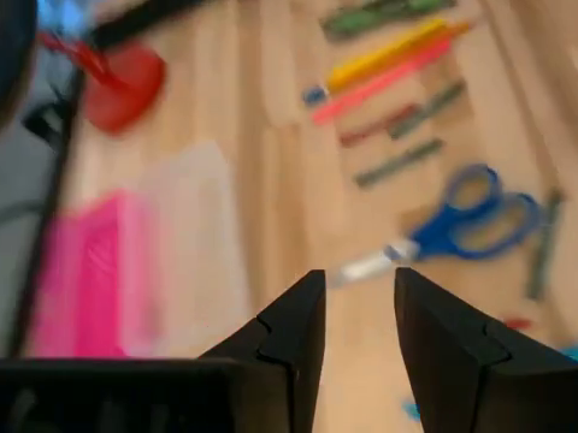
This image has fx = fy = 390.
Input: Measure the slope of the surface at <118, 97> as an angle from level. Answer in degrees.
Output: About 4°.
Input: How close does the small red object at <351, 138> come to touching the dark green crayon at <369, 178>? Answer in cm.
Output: About 4 cm.
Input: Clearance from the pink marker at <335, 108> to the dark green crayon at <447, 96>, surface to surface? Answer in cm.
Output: About 4 cm.
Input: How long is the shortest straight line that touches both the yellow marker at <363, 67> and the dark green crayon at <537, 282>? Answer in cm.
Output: About 20 cm.
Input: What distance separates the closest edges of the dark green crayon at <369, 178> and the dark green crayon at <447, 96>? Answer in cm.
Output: About 2 cm.
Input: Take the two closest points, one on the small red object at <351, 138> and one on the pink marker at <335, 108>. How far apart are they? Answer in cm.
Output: About 3 cm.
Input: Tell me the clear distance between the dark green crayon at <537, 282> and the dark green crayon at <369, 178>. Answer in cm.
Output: About 10 cm.
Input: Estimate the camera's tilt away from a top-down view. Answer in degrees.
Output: About 37°.
